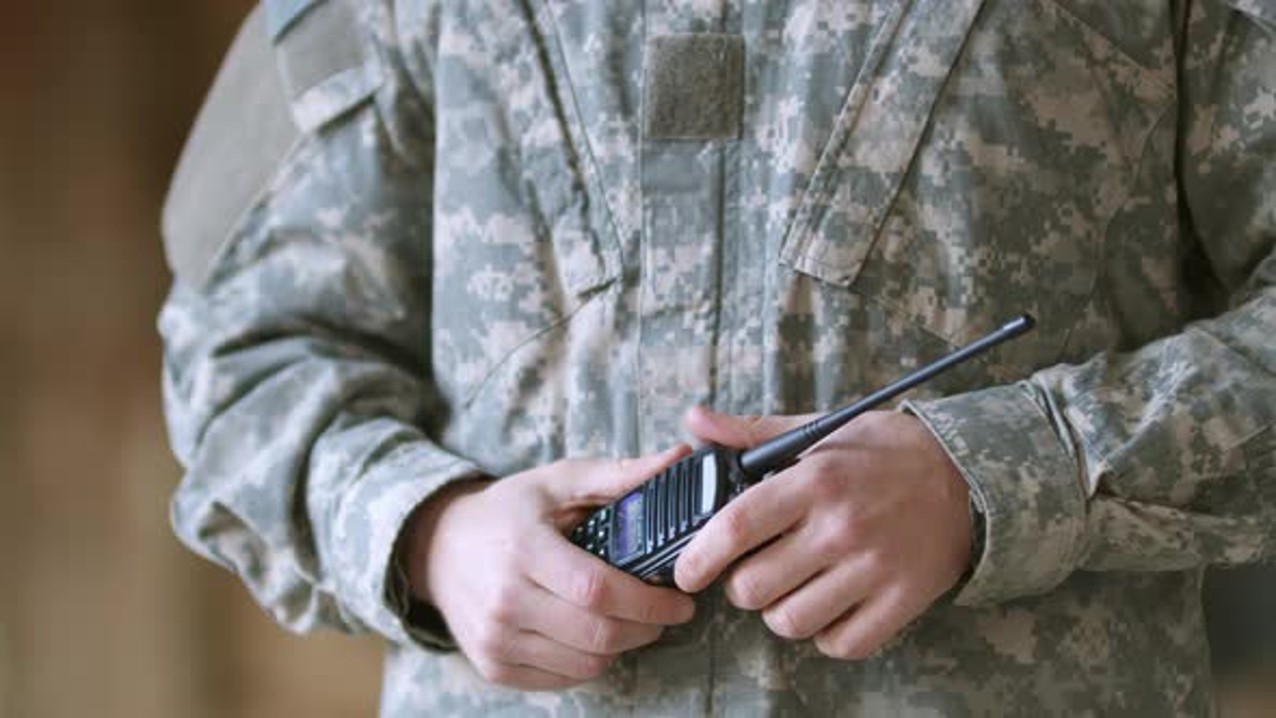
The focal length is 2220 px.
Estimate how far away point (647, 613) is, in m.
0.932
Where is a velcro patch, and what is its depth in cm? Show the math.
Location: (228, 154)
Edge pixels: (184, 280), (264, 18)
Size in the image = sqrt((264 - 184)^2 + (280 - 18)^2) = 274 px
Actual size: about 14.0 cm
Depth = focal length * actual size / size in the image = 2220 * 14.0 / 274 = 113.4 cm
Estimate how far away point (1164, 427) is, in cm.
93.0
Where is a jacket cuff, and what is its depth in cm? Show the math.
Location: (1013, 489)
Edge pixels: (985, 390), (1041, 591)
Size in the image = sqrt((1041 - 985)^2 + (591 - 390)^2) = 209 px
Actual size: about 8.7 cm
Depth = focal length * actual size / size in the image = 2220 * 8.7 / 209 = 92.4 cm
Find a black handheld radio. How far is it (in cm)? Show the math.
Location: (725, 474)
Edge pixels: (591, 552), (1028, 318)
Size in the image = sqrt((1028 - 591)^2 + (552 - 318)^2) = 496 px
Actual size: about 20.5 cm
Depth = focal length * actual size / size in the image = 2220 * 20.5 / 496 = 91.8 cm
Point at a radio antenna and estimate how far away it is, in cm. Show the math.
Location: (842, 416)
Edge pixels: (742, 470), (1032, 318)
Size in the image = sqrt((1032 - 742)^2 + (470 - 318)^2) = 327 px
Actual size: about 13.4 cm
Depth = focal length * actual size / size in the image = 2220 * 13.4 / 327 = 91.0 cm
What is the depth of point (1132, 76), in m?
0.991
